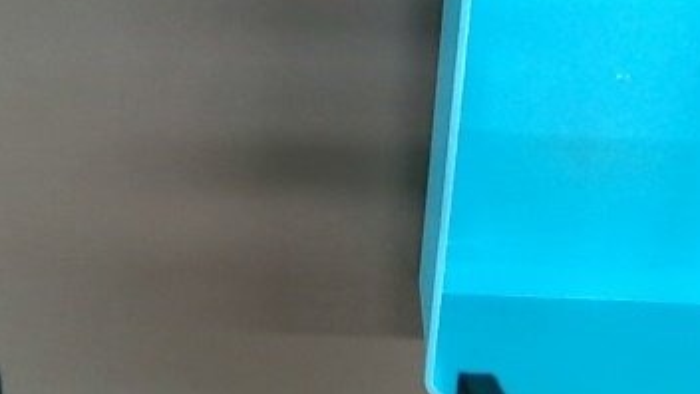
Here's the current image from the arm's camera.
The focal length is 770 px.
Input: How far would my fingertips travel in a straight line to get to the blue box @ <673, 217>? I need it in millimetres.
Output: About 418 mm.
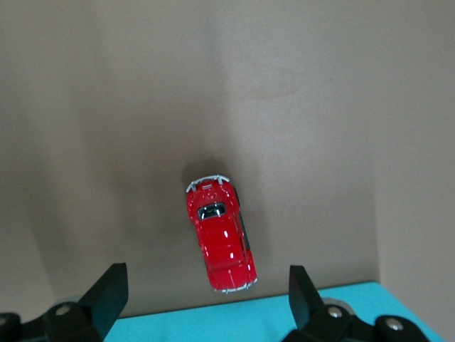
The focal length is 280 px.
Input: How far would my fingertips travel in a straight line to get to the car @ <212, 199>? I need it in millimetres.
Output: About 82 mm.
